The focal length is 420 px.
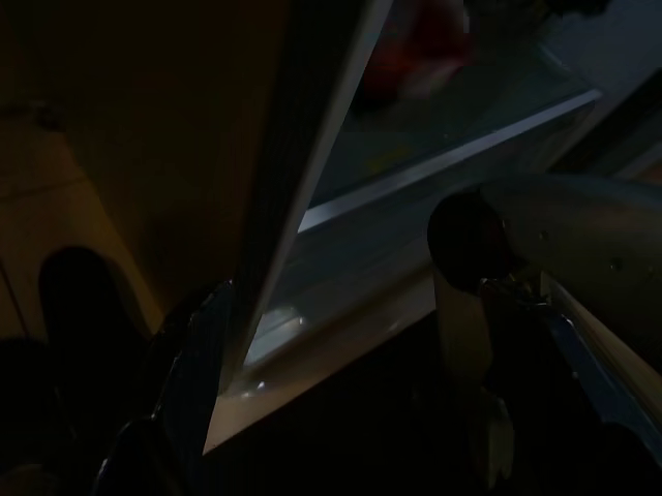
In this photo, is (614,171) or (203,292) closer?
(203,292)

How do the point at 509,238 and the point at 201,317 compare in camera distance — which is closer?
the point at 201,317

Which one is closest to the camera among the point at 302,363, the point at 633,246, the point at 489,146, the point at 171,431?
the point at 171,431

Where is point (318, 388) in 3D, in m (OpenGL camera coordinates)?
(-0.023, -0.202, -0.601)

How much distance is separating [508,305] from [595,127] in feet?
1.833

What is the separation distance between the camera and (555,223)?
0.289 m

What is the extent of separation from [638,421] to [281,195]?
0.160 m

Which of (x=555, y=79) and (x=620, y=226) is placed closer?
(x=620, y=226)

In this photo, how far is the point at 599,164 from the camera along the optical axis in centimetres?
55.1

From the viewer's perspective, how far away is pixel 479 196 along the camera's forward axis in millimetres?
352

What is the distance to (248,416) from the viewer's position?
0.562m

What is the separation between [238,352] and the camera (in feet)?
1.290

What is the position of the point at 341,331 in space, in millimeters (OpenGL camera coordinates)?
(12, -129, -645)

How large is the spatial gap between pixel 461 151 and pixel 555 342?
1.187 feet

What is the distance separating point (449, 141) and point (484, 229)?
115mm

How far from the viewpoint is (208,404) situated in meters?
0.089

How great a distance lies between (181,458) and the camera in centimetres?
7.2

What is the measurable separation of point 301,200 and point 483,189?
21.6cm

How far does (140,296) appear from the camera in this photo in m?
0.606

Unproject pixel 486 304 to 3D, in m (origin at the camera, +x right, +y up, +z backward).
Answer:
(0.037, -0.014, -0.103)

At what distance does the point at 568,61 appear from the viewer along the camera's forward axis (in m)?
0.523

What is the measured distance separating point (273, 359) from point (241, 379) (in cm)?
5.1

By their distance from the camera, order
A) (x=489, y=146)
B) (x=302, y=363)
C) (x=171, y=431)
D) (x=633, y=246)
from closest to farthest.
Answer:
(x=171, y=431) → (x=633, y=246) → (x=489, y=146) → (x=302, y=363)
